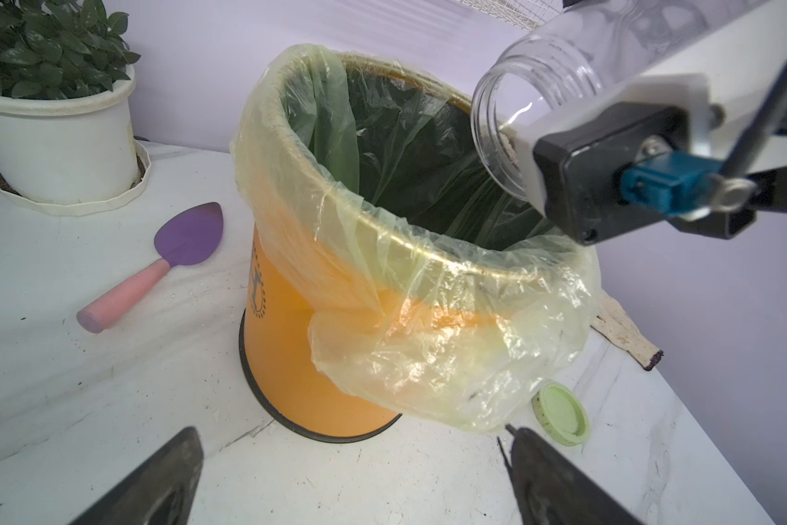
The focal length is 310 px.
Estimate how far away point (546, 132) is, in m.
0.11
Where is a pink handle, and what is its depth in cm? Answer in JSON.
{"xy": [110, 305], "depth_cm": 30.1}
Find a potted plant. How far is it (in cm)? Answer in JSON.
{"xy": [28, 62], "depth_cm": 27.2}
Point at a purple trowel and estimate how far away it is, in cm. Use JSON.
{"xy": [190, 235], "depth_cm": 40.6}
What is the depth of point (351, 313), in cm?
15.4
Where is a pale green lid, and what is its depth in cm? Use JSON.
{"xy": [559, 410], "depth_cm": 43.8}
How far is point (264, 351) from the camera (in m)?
0.27
